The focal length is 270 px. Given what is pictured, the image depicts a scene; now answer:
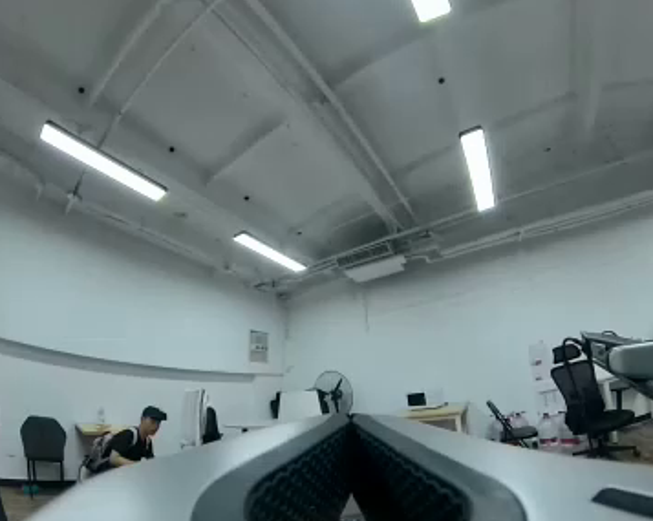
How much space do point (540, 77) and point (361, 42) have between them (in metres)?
2.12

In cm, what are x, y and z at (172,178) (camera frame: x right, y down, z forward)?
(-175.6, -94.5, 294.0)

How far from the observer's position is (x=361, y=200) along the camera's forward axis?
13.336ft

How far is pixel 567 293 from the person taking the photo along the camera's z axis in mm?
3136

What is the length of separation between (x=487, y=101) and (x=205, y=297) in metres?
5.05

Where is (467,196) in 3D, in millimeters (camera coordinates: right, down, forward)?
(2297, -1091, 4144)

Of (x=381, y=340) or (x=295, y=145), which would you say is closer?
(x=295, y=145)

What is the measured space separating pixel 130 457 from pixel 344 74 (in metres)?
4.08

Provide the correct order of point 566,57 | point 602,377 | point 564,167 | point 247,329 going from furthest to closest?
point 247,329, point 564,167, point 602,377, point 566,57

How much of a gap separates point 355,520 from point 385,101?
3.30 meters

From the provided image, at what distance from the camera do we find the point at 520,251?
377.5cm

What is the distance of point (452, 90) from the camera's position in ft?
8.45

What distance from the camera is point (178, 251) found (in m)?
4.29

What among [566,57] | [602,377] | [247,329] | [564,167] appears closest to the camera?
[566,57]

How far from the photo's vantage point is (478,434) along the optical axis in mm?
3208

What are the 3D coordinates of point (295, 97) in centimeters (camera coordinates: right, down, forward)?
(-30.6, -148.5, 234.3)

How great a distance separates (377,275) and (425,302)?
0.99 meters

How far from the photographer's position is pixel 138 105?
236.3 cm

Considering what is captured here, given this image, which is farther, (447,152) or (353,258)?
(353,258)

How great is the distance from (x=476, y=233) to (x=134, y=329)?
5495 mm

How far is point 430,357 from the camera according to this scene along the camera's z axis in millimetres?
4107

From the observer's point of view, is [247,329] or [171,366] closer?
[171,366]

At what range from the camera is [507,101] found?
8.679 ft
